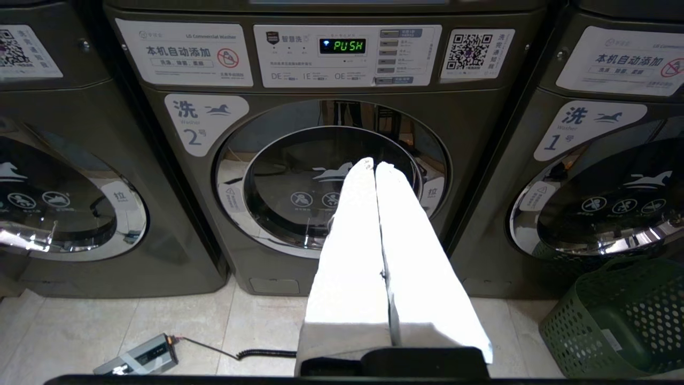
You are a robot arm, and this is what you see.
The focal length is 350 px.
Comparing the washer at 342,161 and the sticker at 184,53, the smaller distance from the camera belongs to the sticker.
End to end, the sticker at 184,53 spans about 0.182 m.
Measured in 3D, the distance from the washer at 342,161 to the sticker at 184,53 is 0.358 m.
